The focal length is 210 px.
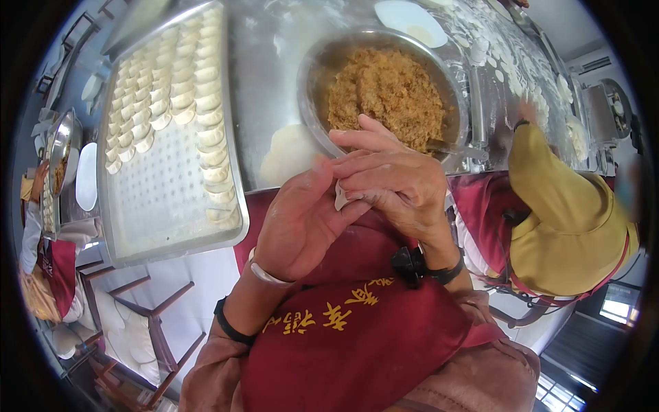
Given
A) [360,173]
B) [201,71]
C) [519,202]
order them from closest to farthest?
[360,173]
[201,71]
[519,202]

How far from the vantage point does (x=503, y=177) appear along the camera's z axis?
50.6 centimetres

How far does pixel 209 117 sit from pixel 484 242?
686mm

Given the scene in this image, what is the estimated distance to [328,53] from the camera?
0.29 m

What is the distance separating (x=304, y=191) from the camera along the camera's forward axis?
0.16 metres

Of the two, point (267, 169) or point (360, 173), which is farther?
point (267, 169)

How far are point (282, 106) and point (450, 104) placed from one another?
307mm

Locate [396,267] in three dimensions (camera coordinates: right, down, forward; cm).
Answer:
(9.3, 8.9, 28.4)

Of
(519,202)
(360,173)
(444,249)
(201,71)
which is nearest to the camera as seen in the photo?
(360,173)

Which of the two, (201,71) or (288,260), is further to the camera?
(201,71)

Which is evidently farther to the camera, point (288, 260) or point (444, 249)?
point (444, 249)

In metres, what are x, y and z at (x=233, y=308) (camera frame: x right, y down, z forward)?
(-0.116, 0.124, 0.211)

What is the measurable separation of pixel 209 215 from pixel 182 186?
0.09 m

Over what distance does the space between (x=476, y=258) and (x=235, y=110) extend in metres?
0.70

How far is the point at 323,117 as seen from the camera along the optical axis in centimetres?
32.7

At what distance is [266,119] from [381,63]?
212mm

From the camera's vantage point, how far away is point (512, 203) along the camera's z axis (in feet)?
1.36

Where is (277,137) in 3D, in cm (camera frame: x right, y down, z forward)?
(-9.2, -11.4, 33.8)

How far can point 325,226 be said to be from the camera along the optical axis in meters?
0.21

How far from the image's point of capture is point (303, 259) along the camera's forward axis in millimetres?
198

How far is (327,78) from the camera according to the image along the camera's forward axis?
1.069 ft

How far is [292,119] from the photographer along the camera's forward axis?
341 millimetres

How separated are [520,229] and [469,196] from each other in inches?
6.92
